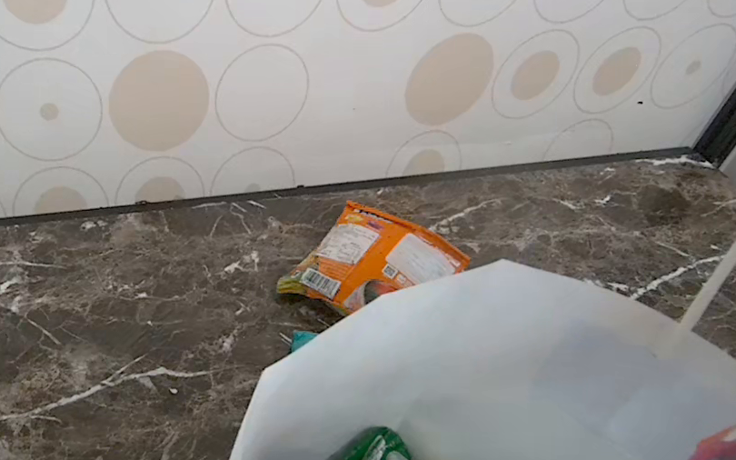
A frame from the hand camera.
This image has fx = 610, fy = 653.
Query: From the camera, how far is the spot at pixel column 568, row 96? Round it.
Result: about 85cm
Query: Is the distance from the camera to the spot at pixel column 569, row 290 greater than the distance to the spot at pixel column 202, row 206?
Result: no
Query: Where along the depth axis is the loose orange packet seen at column 374, row 256, counting from the camera? Round it.
Result: about 61cm
Query: I want to know how far the spot at pixel column 80, row 192 is from the spot at pixel column 568, row 96. Round it.
Result: about 60cm
Query: What is the depth value of the spot at pixel column 80, row 192? Round it.
Result: about 62cm
Query: How far back from the lens is the spot at pixel column 532, row 30? Round it.
Result: about 76cm
Query: Which is farther out, the spot at pixel column 650, row 275 or the spot at pixel column 144, row 131?
Result: the spot at pixel column 650, row 275
